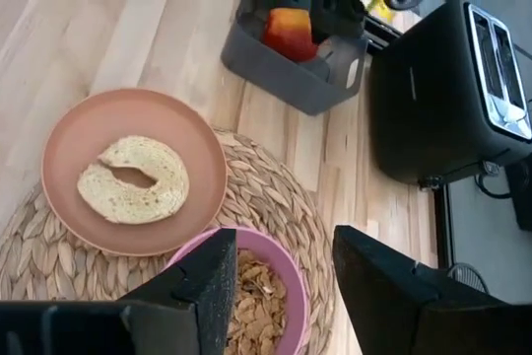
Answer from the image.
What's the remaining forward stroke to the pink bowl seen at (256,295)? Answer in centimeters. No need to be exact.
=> 16 centimeters
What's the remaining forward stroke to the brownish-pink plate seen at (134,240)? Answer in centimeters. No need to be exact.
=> 19 centimeters
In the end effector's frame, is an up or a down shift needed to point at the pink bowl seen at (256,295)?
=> down
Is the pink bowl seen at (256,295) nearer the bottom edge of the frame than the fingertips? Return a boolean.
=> true
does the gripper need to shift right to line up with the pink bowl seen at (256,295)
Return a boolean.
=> false
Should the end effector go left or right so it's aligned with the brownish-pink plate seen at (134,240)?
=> left
